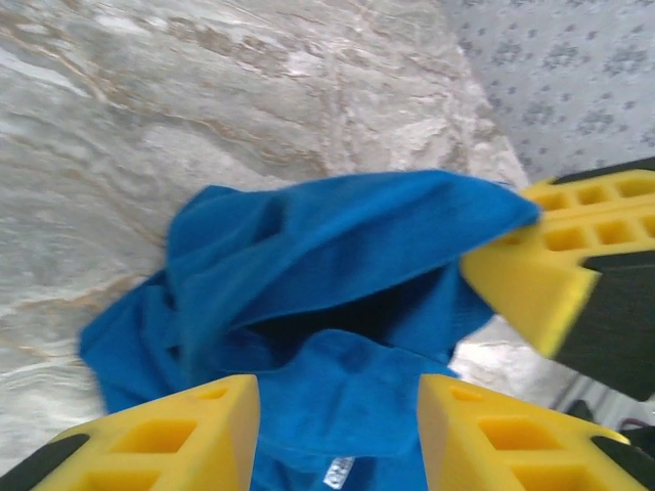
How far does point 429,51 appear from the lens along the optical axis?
1.922 ft

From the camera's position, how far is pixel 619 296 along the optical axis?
3.95 inches

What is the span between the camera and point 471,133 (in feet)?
1.89

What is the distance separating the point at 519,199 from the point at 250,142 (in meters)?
0.28

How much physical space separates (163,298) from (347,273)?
0.17 meters

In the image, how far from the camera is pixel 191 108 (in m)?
0.33

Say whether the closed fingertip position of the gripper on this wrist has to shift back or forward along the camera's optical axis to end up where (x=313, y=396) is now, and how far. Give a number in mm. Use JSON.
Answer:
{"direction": "forward", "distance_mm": 48}

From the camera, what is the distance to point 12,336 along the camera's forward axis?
0.22 metres

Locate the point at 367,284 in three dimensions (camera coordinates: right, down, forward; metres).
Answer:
(0.011, 0.012, 0.120)

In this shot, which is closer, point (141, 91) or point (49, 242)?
point (49, 242)

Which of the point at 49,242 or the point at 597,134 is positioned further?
the point at 597,134

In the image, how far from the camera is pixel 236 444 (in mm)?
75

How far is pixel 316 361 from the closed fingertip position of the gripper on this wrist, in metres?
0.05

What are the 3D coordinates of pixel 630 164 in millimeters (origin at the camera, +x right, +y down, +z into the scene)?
(96, -26, 128)

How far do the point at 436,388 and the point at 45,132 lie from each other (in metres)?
0.30

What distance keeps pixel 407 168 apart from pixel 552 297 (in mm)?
377

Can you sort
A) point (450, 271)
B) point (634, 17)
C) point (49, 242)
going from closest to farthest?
1. point (450, 271)
2. point (49, 242)
3. point (634, 17)

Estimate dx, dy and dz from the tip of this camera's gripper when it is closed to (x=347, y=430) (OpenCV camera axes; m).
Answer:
(0.004, 0.031, 0.050)

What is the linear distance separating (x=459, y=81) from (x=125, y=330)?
571 millimetres

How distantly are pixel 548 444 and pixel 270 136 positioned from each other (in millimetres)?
346

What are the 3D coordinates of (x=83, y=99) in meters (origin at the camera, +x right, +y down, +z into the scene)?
(-0.179, -0.105, 0.286)

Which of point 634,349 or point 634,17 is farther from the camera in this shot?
point 634,17

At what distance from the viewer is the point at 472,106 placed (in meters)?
0.60

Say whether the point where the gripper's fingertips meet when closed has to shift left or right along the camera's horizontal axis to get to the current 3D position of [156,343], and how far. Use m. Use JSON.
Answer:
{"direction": "left", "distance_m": 0.107}

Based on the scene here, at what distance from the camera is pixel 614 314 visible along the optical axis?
104mm

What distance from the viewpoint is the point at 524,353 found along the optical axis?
1.570ft

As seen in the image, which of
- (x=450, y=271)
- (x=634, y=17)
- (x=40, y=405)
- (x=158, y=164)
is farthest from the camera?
(x=634, y=17)
